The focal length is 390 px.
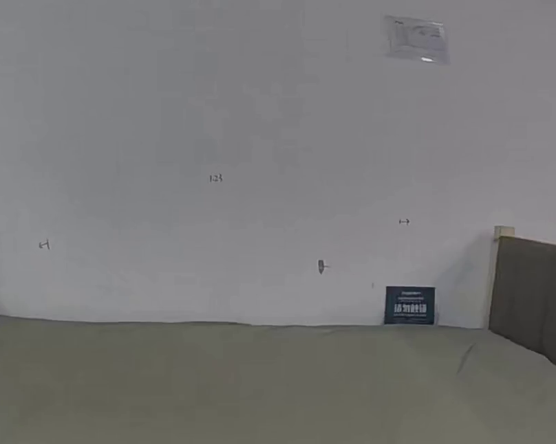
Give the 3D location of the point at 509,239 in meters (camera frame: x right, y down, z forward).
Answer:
(0.731, 0.018, 1.117)

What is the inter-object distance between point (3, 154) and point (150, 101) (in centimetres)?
60.7

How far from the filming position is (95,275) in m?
1.24

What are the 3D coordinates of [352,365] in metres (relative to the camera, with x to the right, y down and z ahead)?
(0.177, 0.324, 0.848)

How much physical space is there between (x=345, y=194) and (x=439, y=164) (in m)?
0.34

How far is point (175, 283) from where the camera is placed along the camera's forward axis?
1.24 meters

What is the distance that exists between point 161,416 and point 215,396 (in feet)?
0.40

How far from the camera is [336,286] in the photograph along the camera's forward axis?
1.25 meters

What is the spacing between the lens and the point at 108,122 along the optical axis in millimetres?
1239

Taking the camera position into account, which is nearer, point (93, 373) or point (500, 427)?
point (500, 427)

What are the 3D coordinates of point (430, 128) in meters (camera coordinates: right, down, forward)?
(0.501, -0.325, 1.241)

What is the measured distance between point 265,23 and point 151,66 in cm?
39.9

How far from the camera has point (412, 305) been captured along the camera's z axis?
1.25m

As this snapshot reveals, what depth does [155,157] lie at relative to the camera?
124.1 cm

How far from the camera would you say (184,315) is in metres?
1.24

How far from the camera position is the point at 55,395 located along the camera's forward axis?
0.62 meters

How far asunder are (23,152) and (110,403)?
1.07 metres

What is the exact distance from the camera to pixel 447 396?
677 millimetres

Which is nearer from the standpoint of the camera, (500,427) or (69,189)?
(500,427)

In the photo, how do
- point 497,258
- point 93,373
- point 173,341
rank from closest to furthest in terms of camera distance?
point 93,373 → point 173,341 → point 497,258

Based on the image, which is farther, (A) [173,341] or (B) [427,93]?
(B) [427,93]

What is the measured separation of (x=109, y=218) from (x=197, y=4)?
2.626ft

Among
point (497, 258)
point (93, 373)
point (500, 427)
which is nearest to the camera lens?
point (500, 427)
